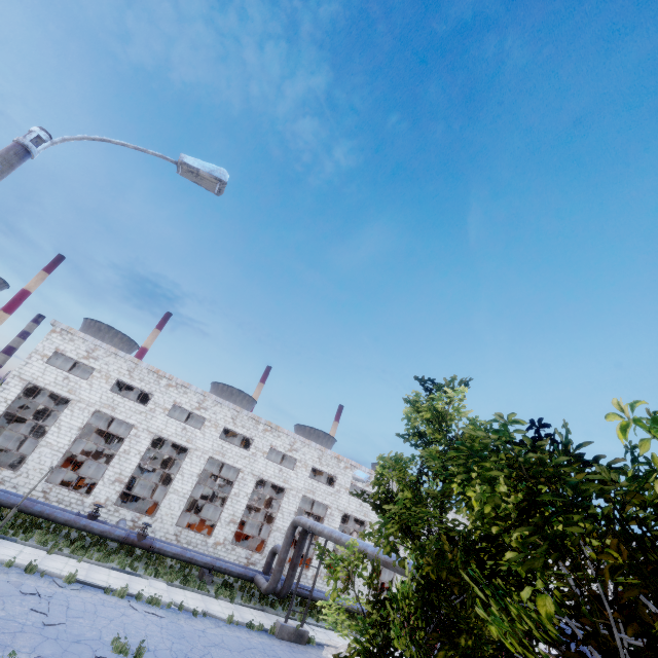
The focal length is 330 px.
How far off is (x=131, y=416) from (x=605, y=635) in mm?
27991

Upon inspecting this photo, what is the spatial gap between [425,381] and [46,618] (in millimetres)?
14538

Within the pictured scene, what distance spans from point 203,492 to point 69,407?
556 inches

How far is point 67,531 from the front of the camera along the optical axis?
66.8 ft

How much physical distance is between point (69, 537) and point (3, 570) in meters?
7.18

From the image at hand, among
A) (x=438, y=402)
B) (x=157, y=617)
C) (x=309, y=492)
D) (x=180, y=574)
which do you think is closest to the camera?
(x=438, y=402)

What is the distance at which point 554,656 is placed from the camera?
3123 mm

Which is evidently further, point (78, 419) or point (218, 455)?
point (218, 455)

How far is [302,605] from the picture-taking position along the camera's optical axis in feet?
78.8

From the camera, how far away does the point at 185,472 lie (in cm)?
2559

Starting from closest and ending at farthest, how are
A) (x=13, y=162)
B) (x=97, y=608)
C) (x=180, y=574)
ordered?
(x=13, y=162), (x=97, y=608), (x=180, y=574)

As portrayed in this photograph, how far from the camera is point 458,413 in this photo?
8703 millimetres

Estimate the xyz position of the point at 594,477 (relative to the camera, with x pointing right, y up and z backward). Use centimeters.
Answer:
(259, -145, -320)

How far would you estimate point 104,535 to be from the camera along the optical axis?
746 inches

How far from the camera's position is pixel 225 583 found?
70.8 feet

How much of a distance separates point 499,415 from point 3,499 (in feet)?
82.1

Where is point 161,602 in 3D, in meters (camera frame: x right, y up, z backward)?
(-7.51, -12.32, -14.79)

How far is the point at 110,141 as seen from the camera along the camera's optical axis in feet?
17.9

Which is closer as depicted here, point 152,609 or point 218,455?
point 152,609

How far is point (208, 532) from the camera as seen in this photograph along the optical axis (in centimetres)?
2756

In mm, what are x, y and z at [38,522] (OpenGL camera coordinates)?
(-17022, -11358, -19281)

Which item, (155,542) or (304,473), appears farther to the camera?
(304,473)

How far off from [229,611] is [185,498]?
953cm
